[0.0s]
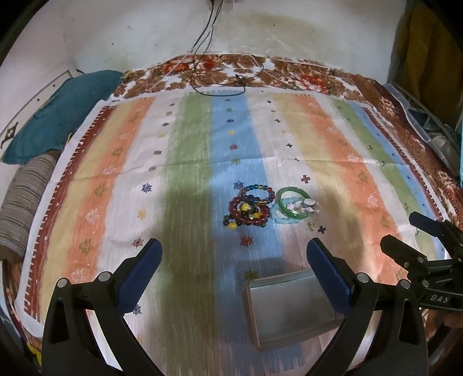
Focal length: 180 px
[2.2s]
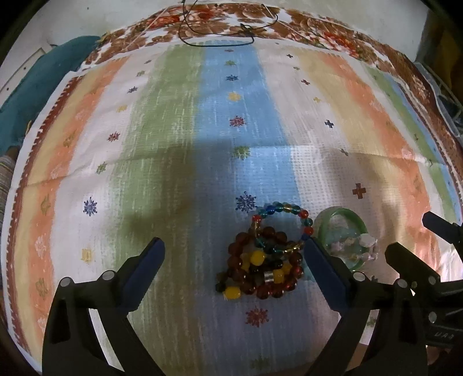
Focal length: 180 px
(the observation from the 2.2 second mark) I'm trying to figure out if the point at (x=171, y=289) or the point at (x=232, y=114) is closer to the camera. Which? The point at (x=171, y=289)
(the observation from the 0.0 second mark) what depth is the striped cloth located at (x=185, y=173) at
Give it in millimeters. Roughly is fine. 365 millimetres
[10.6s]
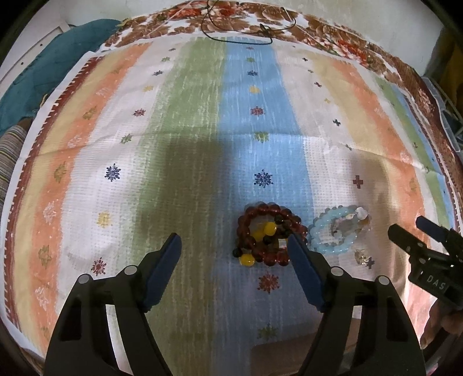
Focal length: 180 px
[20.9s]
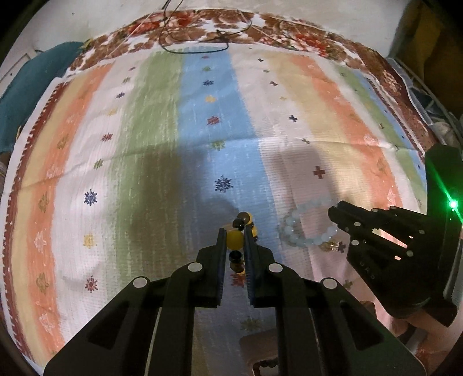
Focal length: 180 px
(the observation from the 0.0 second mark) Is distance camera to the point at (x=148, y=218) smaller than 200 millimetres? No
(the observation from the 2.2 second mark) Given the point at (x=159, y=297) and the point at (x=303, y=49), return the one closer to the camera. The point at (x=159, y=297)
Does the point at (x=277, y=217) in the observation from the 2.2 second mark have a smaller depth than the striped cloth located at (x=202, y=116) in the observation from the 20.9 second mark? Yes
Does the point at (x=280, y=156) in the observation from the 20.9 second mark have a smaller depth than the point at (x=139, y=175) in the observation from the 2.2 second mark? No
